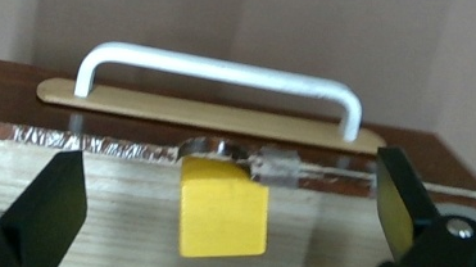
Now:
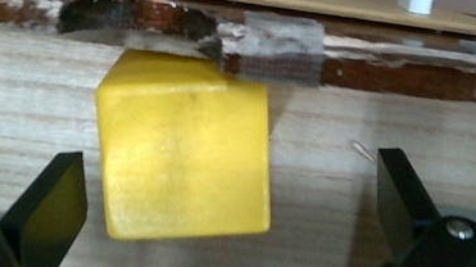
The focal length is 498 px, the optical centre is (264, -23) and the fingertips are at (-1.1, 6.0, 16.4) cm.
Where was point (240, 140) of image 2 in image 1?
[253, 205]
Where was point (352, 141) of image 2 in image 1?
[308, 198]
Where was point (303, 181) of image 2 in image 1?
[280, 220]
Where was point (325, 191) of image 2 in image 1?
[291, 226]
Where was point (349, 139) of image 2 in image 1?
[307, 193]
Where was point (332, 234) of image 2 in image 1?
[294, 252]
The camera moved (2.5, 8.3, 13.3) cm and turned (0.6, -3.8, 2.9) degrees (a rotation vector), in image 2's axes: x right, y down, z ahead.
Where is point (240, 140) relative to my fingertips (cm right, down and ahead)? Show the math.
Match in image 1: (253, 205)
Lens distortion: small
Corrected for the turn = (253, 205) rotated by (-0.6, 3.8, -2.9) degrees = (298, 211)
Disparity in y = 211 - 140 = 71 px
Pixels from centre = 211 - (-23) = 234 px
Depth = (focal length * move down - pixels from centre * move ahead) / disparity = (498 * 8.3 - 234 * 13.3) / 71 = (4133.4 - 3112.2) / 71 = 1021.2 / 71 = 14.4 cm
Right of the camera = (x - centre x) * depth / focal length = (240 - 264) * 14.4 / 498 = -0.7 cm
Down from the camera = (y - centre y) * depth / focal length = (140 - (-23)) * 14.4 / 498 = 4.7 cm
From the fingertips = (right, down, depth) - fingertips = (-0.7, 4.7, 14.4) - (-1.1, 6.0, 16.4) = (0.4, -1.3, -2.0) cm
Is that point where the fingertips would close? maybe
